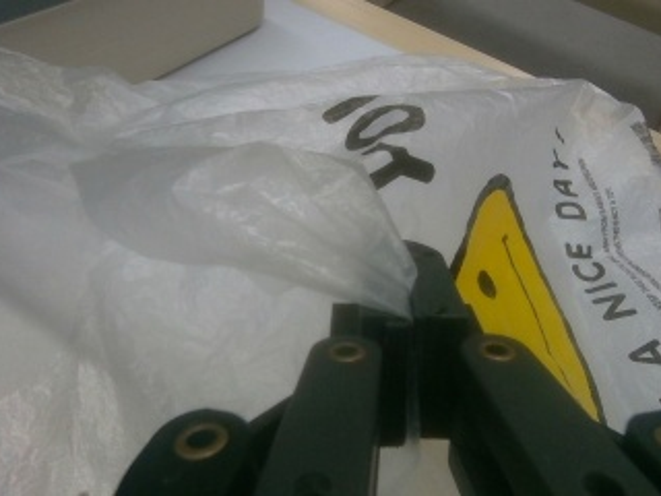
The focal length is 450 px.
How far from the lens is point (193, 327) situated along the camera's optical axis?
0.212 metres

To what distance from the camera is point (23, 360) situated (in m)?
0.207

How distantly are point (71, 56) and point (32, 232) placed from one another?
0.102 meters

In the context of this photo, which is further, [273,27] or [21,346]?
[273,27]

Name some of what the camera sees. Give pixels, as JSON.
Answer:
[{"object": "bag", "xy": [230, 195]}]

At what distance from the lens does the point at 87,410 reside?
0.644ft

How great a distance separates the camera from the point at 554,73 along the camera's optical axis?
1.690m

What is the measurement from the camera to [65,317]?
0.220 m

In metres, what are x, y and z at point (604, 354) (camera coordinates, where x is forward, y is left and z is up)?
(0.204, -0.130, -0.050)

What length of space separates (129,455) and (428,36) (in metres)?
0.420

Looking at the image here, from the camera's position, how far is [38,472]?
18.1 centimetres

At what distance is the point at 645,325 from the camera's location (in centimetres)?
20.8

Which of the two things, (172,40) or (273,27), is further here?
(273,27)

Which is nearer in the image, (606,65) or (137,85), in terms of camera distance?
(137,85)

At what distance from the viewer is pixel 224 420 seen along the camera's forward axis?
6.1cm

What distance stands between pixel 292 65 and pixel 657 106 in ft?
6.103

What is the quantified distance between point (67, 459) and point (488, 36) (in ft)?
6.617

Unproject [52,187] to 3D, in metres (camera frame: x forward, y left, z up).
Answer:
(0.258, 0.155, 0.034)
